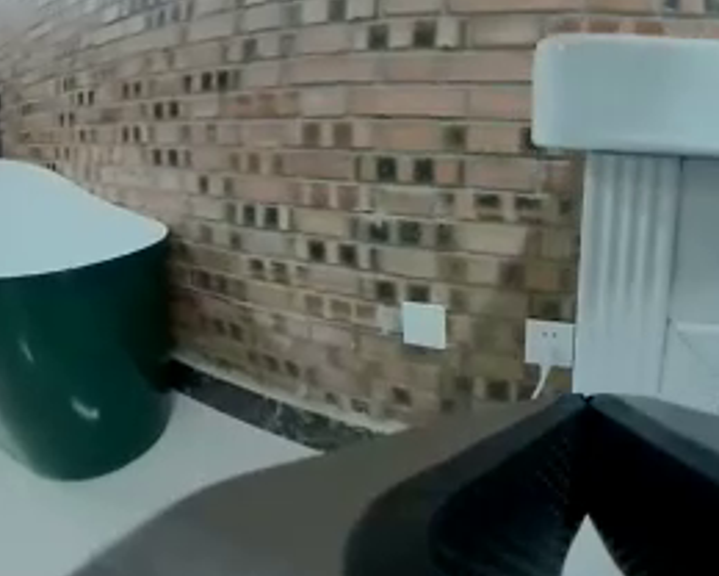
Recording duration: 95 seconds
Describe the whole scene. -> A brick-patterned wall with scattered dark squares runs across the view, with a dark green tub-like object with a white interior on the left and a white structure with a fluted column on the right. A blank white plate and a socket with a cord are on the wall. Dark gripper jaws show at the bottom of the photo.
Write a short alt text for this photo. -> Green tub and white fluted structure by a brick wall
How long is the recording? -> 95 seconds
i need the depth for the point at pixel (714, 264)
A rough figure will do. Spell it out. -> sixteen centimetres
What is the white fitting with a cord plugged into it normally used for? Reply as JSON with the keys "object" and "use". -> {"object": "wall socket", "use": "supplying electricity to plugged-in devices"}
